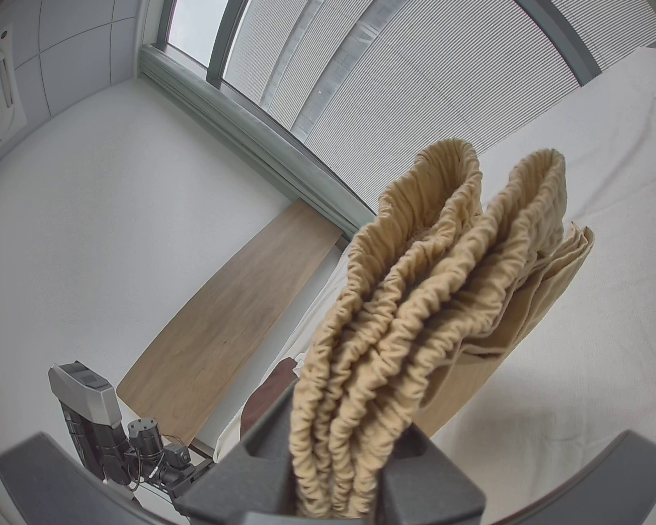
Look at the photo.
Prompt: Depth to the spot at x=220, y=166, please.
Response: Somewhere near 4.2 ft.

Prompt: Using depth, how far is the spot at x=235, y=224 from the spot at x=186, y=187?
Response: 1.3 ft

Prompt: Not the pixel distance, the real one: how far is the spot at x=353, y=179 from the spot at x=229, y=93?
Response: About 3.5 ft, straight-line.

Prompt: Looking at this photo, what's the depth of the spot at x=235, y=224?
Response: That's 3.9 ft.

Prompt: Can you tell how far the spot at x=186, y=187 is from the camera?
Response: Maybe 3.6 ft.

